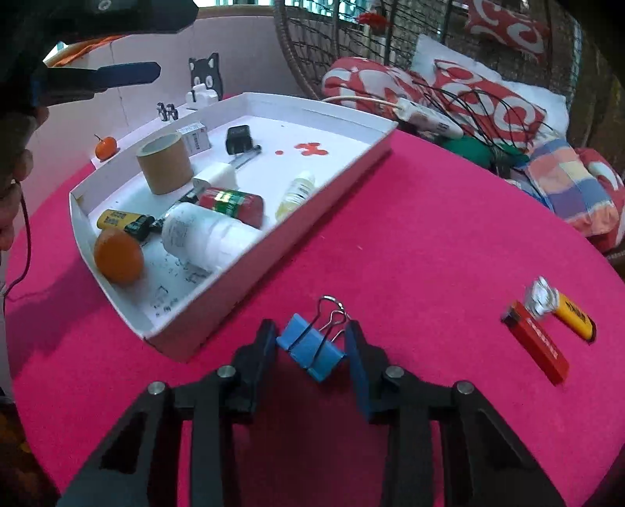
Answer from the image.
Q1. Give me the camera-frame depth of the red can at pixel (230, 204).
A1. 5.6 inches

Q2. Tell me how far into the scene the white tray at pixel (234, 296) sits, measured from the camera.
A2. 4.7 inches

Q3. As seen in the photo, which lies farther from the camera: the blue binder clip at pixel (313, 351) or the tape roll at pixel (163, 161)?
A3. The tape roll

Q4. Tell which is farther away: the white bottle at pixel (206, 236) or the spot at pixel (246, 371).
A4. The white bottle at pixel (206, 236)

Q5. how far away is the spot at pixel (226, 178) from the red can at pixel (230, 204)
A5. 1.9 inches

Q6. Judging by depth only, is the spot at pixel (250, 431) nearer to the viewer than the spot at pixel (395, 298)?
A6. Yep

